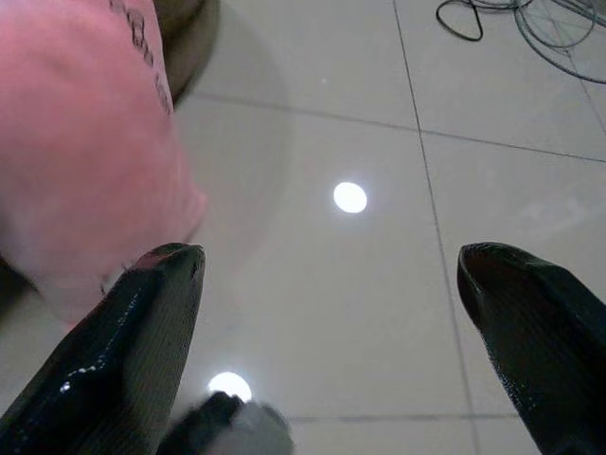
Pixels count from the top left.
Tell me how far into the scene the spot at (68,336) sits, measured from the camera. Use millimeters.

~63 millimeters.

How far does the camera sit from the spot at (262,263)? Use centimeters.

~61.7 centimeters.

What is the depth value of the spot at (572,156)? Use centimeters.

~90.3 centimeters.

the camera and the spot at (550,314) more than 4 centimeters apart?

Yes.

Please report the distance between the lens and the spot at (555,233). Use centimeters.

~80.1 centimeters.

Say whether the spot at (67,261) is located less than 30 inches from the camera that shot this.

Yes.

